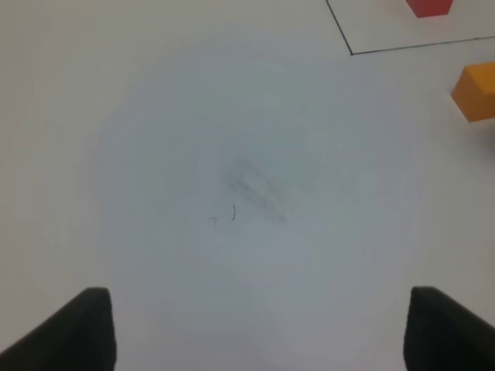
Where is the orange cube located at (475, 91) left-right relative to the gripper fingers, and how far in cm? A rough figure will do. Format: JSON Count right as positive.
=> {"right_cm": 21}
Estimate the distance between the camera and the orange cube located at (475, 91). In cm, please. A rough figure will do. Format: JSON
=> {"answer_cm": 45}
